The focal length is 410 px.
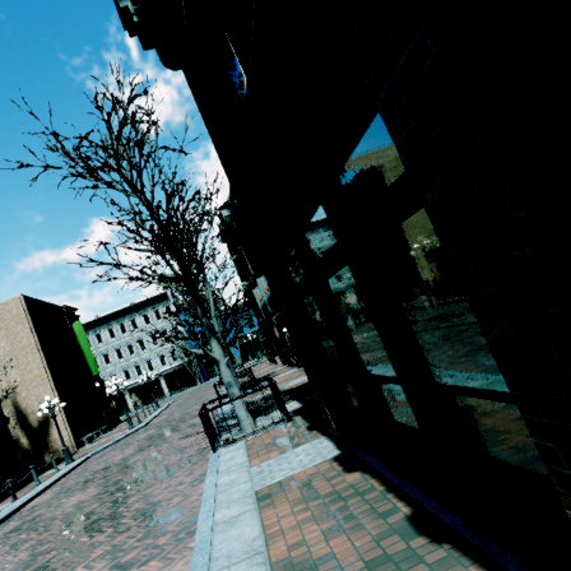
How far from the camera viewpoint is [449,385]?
298cm

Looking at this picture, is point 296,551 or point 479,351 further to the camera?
point 296,551

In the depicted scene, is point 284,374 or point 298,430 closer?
point 298,430

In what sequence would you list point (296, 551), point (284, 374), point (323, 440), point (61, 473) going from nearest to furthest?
point (296, 551), point (323, 440), point (61, 473), point (284, 374)

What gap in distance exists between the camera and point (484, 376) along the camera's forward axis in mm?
2553

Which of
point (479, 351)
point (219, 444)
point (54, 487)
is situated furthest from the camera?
point (54, 487)

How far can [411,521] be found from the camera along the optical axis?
381 centimetres

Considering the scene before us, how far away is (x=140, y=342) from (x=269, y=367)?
28731 mm

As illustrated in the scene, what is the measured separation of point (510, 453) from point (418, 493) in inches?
66.1

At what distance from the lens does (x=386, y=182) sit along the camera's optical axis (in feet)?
9.08

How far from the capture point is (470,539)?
3.13 meters

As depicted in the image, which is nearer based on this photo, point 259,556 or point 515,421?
point 515,421

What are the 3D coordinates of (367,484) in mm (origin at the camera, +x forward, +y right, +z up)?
(4883, 960, -2413)

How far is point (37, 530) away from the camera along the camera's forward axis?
9073 millimetres

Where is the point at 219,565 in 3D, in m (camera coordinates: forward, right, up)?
(4.16, -0.72, -3.02)

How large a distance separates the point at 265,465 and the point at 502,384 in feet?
18.1

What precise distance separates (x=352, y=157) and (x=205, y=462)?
870cm

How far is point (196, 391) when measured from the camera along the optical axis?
40469 millimetres

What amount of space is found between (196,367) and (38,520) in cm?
4205

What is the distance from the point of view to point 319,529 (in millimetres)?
4229

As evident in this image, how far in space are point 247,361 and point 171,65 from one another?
50194mm

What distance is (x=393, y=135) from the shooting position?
198 cm

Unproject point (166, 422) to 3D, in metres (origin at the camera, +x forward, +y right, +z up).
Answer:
(22.45, -6.92, -7.96)
